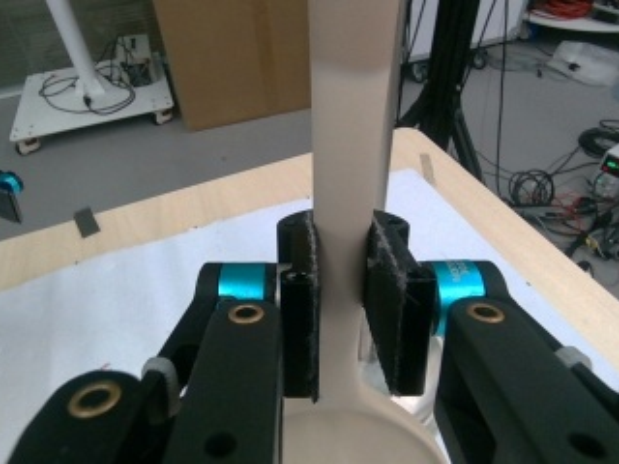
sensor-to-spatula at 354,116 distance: 0.086 m
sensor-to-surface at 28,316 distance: 0.371 m
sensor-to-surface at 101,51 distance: 2.075 m
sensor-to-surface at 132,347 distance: 0.344 m
